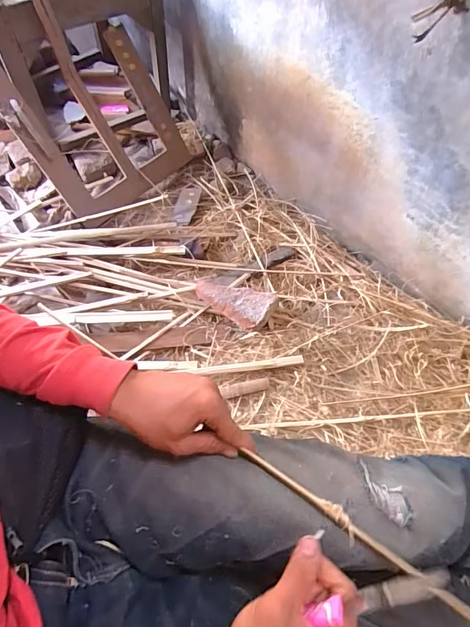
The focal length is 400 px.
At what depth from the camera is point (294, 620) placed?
12.28 inches

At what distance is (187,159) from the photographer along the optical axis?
120.6 centimetres

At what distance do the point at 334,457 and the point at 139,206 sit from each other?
0.899 meters

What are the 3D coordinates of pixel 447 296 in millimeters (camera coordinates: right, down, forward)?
(466, -39, 870)

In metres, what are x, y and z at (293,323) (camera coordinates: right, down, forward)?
(0.132, 0.023, 0.893)

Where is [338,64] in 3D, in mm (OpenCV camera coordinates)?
(198, -477, 743)

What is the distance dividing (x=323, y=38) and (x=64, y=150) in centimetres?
81.8

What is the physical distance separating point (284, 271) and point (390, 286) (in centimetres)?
24.9

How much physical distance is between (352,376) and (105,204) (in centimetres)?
82.4

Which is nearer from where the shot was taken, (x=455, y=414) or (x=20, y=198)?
(x=455, y=414)

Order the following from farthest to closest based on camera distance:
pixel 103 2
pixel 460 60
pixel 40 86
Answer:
pixel 40 86, pixel 103 2, pixel 460 60

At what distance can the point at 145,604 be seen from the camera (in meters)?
0.418

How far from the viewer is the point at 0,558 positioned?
33.5 centimetres

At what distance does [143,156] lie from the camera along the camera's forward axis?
4.022 ft

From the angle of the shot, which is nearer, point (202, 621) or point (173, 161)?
point (202, 621)

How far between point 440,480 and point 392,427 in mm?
381

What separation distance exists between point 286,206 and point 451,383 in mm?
588

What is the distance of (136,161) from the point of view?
1178mm

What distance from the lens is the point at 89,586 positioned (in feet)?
1.305

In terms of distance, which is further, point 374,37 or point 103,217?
point 103,217

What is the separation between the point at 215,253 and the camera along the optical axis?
1068 millimetres

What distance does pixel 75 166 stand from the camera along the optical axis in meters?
1.169

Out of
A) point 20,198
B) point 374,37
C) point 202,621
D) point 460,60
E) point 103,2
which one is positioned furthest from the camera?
point 20,198
